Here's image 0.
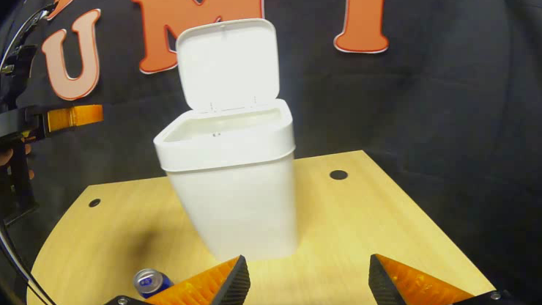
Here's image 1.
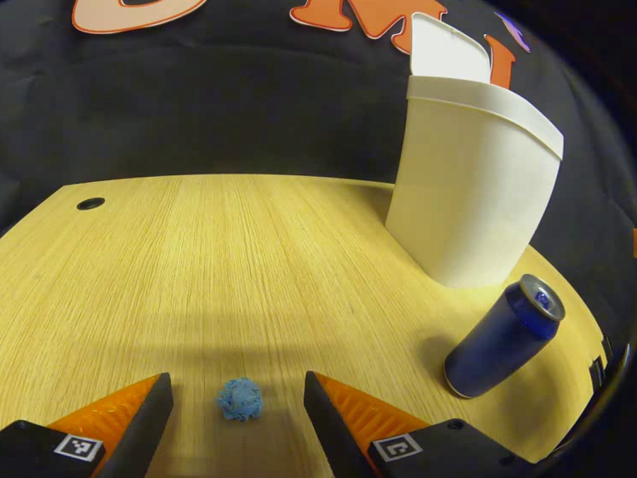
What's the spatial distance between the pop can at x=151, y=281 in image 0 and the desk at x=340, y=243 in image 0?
The Euclidean distance from the pop can at x=151, y=281 in image 0 to the desk at x=340, y=243 in image 0 measures 34.5 centimeters.
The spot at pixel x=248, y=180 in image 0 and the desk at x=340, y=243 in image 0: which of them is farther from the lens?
Of the pair the spot at pixel x=248, y=180 in image 0 and the desk at x=340, y=243 in image 0, the one farther out is the desk at x=340, y=243 in image 0.
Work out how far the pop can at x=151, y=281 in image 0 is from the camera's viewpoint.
Along the camera's viewing axis, the pop can at x=151, y=281 in image 0 is 24.9 centimeters out.
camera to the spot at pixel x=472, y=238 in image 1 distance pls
From the lens, the spot at pixel x=472, y=238 in image 1 is about 28.0 centimeters away.
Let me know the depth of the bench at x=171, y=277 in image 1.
The z-distance from the camera to the bench at x=171, y=277 in image 1 is 24.0 centimeters.
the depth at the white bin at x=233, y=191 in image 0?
The white bin at x=233, y=191 in image 0 has a depth from the camera of 31.8 centimeters.
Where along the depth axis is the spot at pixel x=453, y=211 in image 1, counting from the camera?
The distance between the lens and the spot at pixel x=453, y=211 in image 1 is 29.2 centimeters.
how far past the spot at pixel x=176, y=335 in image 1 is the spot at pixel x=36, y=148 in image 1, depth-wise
The extra depth of the spot at pixel x=36, y=148 in image 1 over the spot at pixel x=176, y=335 in image 1 is 11.2 centimeters.
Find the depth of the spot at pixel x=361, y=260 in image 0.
Seen from the camera, the spot at pixel x=361, y=260 in image 0 lies at a depth of 35.8 centimeters.
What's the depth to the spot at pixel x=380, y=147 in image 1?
Relative to the camera, the spot at pixel x=380, y=147 in image 1 sits at a depth of 56.8 centimeters.
